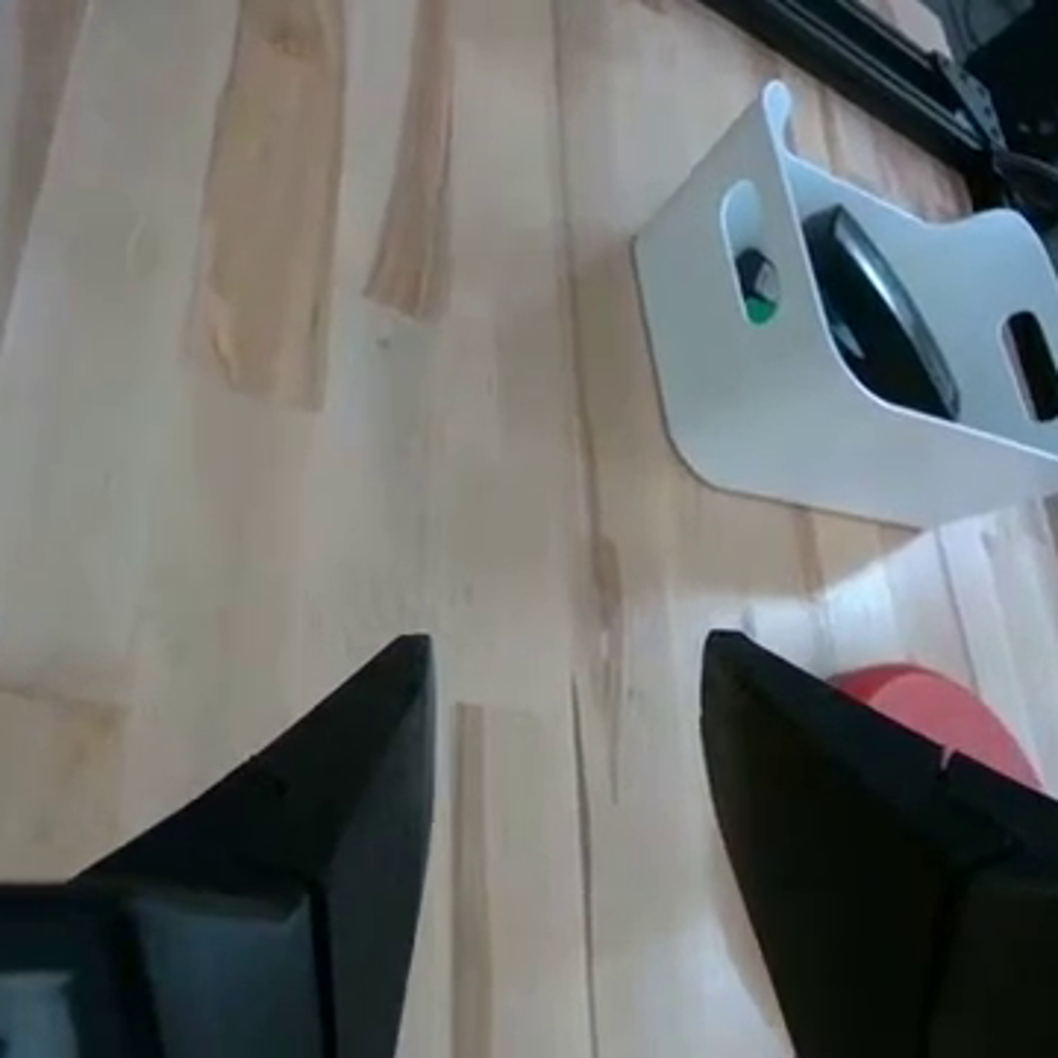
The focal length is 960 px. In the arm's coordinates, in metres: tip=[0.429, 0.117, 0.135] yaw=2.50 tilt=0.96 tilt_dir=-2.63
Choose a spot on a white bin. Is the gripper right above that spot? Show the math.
White bin: at (786, 436)
Going straight down, the gripper lands at: (227, 861)
Offset right in the image ≈ 0.168 m
Offset up in the image ≈ 0.151 m
Image right, in the arm's axes = (cos(yaw), sin(yaw)) = (cos(2.50), sin(2.50)) = (-0.801, 0.598)
Image up, in the arm's axes = (-sin(yaw), cos(yaw)) = (-0.598, -0.801)
Move = offset right · image right + offset up · image up = 0.168 · (-0.801, 0.598) + 0.151 · (-0.598, -0.801) = (-0.225, -0.020) m
Target = tip + move = (0.429, 0.117) + (-0.225, -0.020) = (0.204, 0.097) m
Distance to move = √((-0.225)² + (-0.020)²) = 0.226 m
Lined up (within 0.02 m)? 0.226 ≥ 0.02, so no
